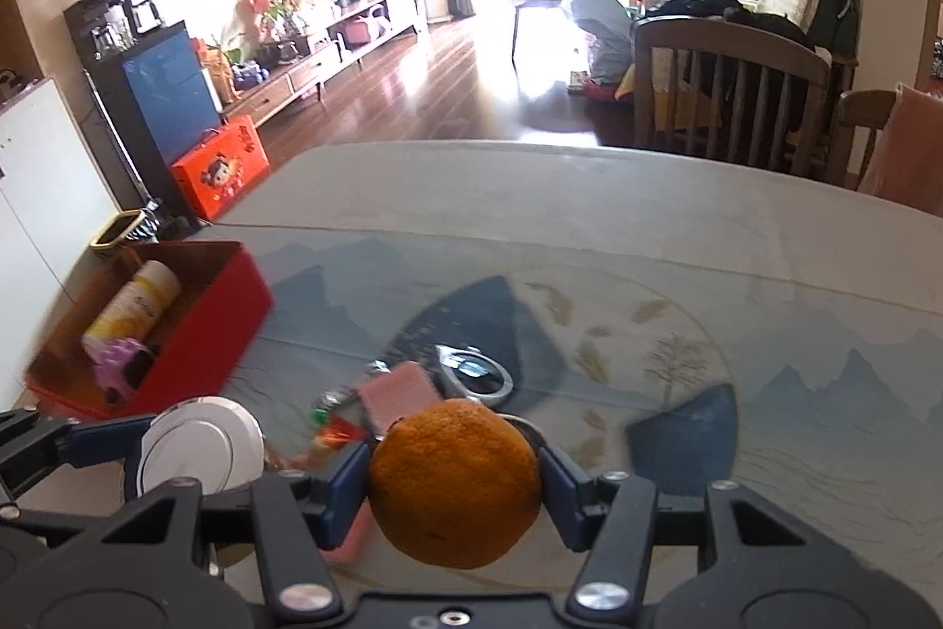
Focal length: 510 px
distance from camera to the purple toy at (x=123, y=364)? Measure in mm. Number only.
327
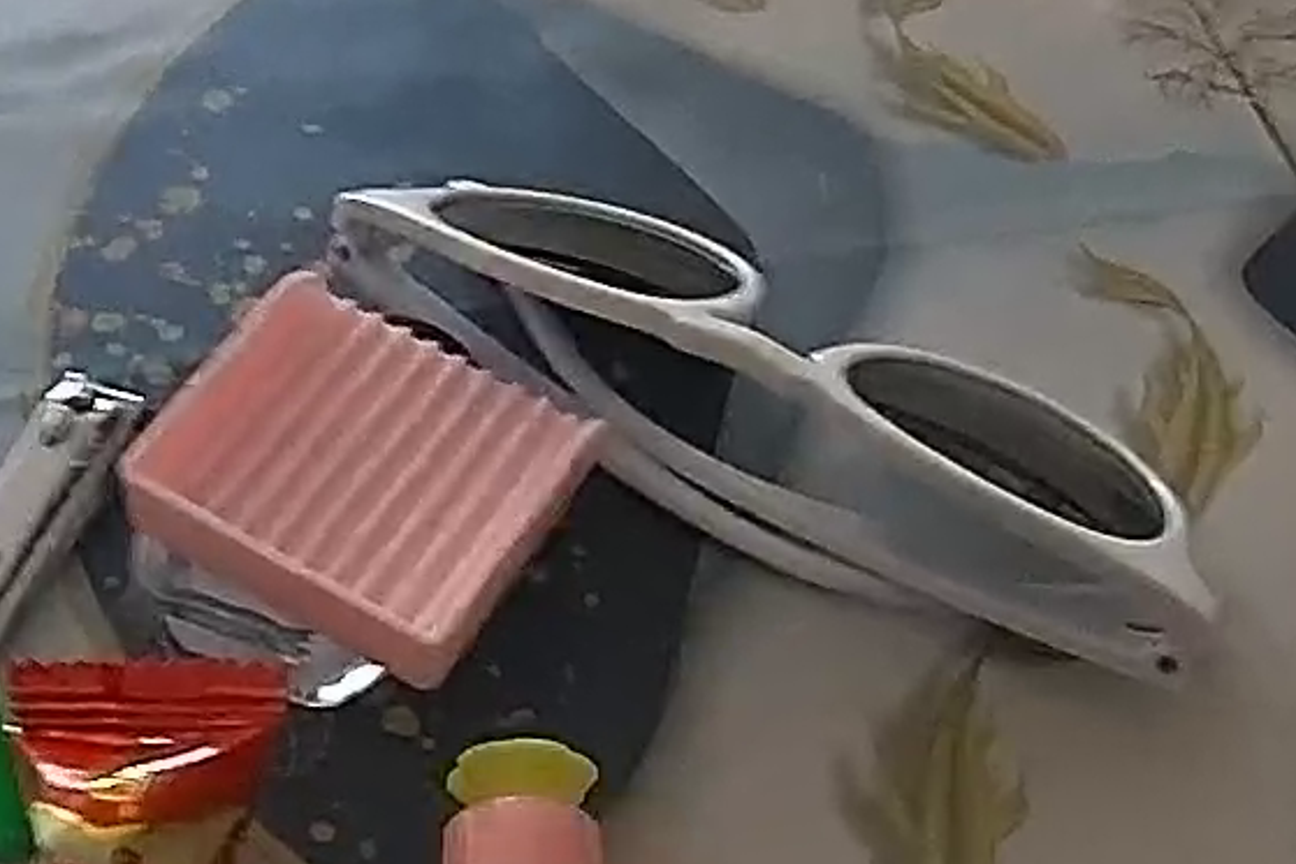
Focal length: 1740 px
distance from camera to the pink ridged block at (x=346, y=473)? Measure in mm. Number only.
194
